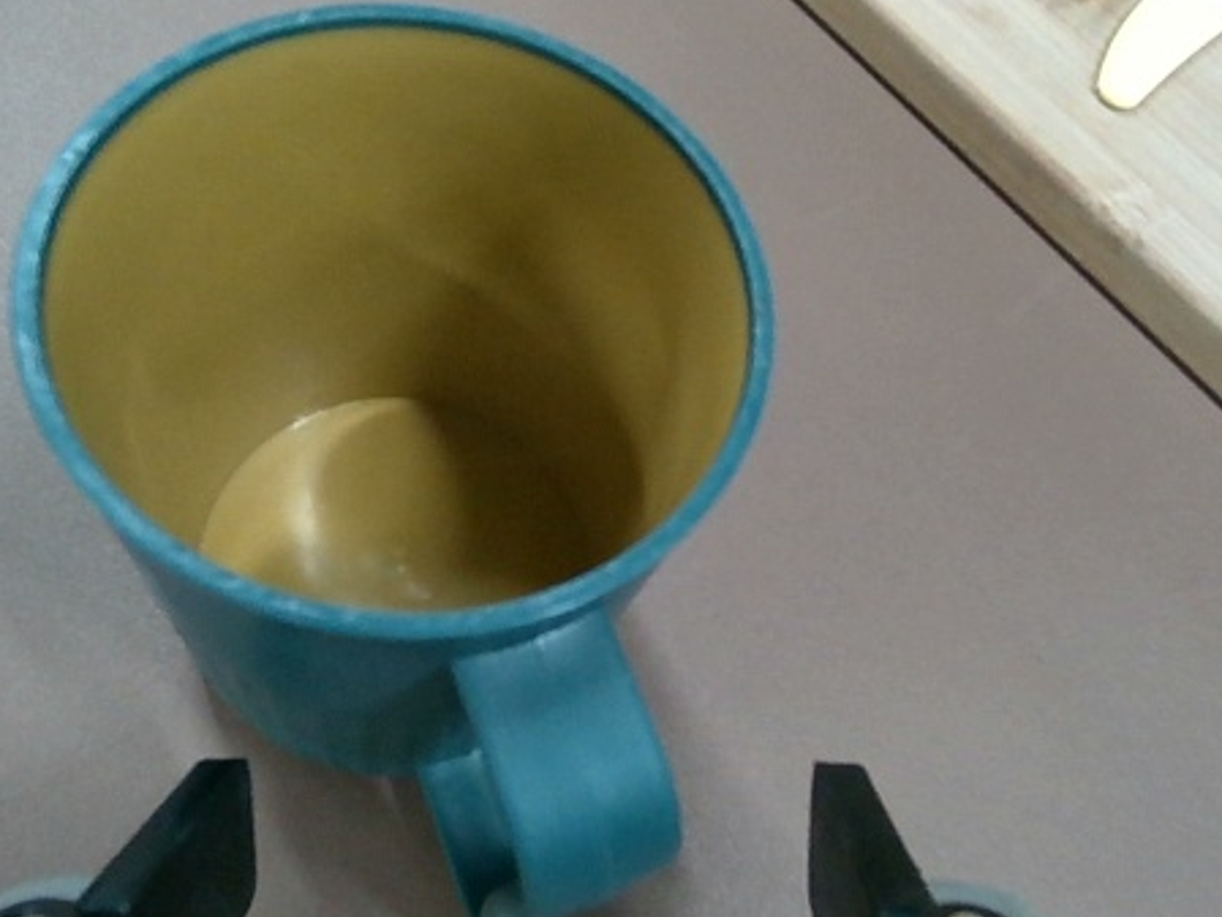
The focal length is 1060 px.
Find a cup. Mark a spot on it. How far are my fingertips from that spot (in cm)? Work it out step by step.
Where the fingertips would meet: at (530, 832), depth ≈ 16.4 cm
Cup: at (401, 314), depth ≈ 18.6 cm
Ahead = object depth − fingertip depth = 18.6 − 16.4 = 2.2 cm
Right of the fingertips ≈ -2.4 cm
Down from the fingertips ≈ -8.3 cm
Distance = √(ahead² + right² + down²) = √(2.2² + (-2.4)² + (-8.3)²) = 8.9 cm
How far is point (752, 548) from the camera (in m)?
0.214
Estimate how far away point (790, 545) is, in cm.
21.6
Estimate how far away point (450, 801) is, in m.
0.166
